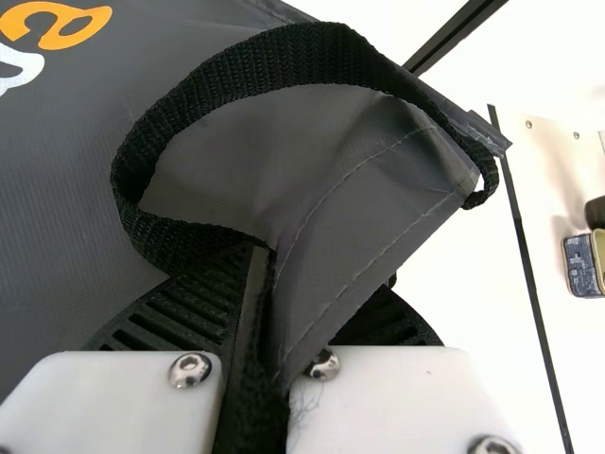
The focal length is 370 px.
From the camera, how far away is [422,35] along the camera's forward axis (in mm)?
427

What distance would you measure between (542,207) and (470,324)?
258 mm

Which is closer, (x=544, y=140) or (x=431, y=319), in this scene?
(x=431, y=319)

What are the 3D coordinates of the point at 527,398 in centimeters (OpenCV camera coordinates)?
(28.0, 22.1, 45.5)

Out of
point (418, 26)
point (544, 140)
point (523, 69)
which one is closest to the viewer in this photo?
point (418, 26)

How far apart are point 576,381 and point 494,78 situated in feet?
1.429

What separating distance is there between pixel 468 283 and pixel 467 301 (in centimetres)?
2.3

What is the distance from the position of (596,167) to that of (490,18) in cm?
44.7

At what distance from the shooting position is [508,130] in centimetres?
58.6

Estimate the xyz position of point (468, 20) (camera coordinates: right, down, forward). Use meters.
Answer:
(0.185, -0.223, 0.406)

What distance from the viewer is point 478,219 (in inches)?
19.79

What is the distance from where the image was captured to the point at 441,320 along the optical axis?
431 millimetres

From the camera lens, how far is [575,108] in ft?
2.037

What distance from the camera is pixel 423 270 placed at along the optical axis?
43.9 cm

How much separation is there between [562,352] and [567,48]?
0.404 m

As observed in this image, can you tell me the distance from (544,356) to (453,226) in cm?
21.4

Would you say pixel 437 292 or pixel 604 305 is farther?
pixel 604 305

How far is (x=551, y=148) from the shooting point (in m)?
0.626

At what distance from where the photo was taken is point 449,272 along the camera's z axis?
0.455m

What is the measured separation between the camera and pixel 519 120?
606 mm

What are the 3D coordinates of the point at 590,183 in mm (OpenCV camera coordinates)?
(515, -68, 653)

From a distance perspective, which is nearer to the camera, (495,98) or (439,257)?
(439,257)

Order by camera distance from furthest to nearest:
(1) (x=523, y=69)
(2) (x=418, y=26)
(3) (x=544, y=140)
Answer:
(3) (x=544, y=140) > (1) (x=523, y=69) > (2) (x=418, y=26)
